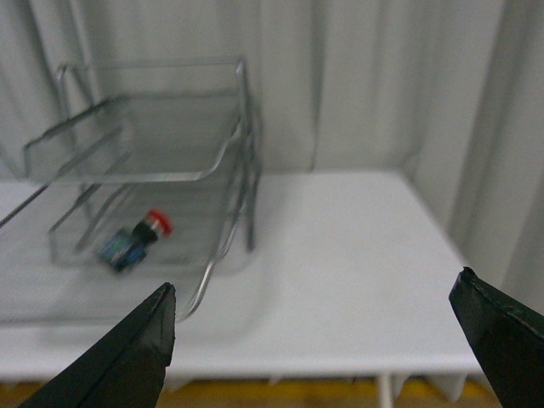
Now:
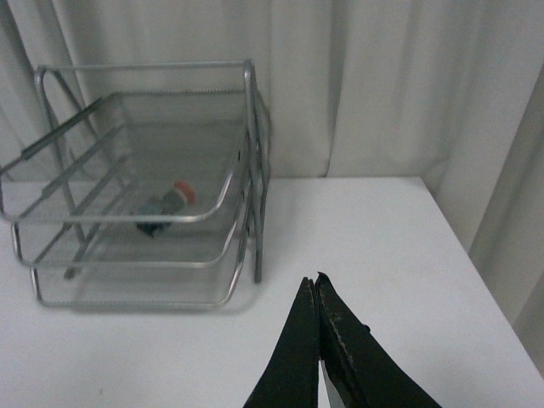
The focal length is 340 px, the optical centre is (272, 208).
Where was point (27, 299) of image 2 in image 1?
[40, 269]
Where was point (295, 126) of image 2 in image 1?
[283, 122]
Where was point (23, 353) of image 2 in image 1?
[38, 310]
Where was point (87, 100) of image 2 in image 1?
[97, 100]
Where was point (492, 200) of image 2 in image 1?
[463, 186]
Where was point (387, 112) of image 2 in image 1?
[364, 108]
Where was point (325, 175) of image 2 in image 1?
[312, 168]
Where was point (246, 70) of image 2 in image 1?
[239, 65]
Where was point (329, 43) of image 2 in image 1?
[310, 47]
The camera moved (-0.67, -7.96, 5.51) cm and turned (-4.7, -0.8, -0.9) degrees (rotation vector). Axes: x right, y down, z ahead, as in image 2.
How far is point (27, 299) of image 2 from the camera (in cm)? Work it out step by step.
In image 1: (40, 269)
Lens distortion: small
Without the rotation = (40, 269) rotated by (4.7, 0.8, 0.9) degrees = (49, 237)
Parallax in y = 237 - 299 = -62 px
Pixels from centre = 237 - 208 = 29 px
Depth = (focal length * move down - pixels from centre * move ahead) / parallax = (340 * (-7.96) - 29 * 5.51) / (-62) = (-2706.4 - 159.79) / (-62) = -2866.19 / (-62) = 46.2 cm
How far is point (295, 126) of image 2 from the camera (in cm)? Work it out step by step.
In image 1: (283, 122)
Lens distortion: small
Without the rotation = (283, 122) rotated by (4.7, 0.8, 0.9) degrees = (290, 92)
Parallax in y = 92 - 126 = -34 px
Pixels from centre = 92 - 208 = -116 px
Depth = (focal length * move down - pixels from centre * move ahead) / parallax = (340 * (-7.96) - (-116) * 5.51) / (-34) = (-2706.4 - (-639.16)) / (-34) = -2067.24 / (-34) = 60.8 cm
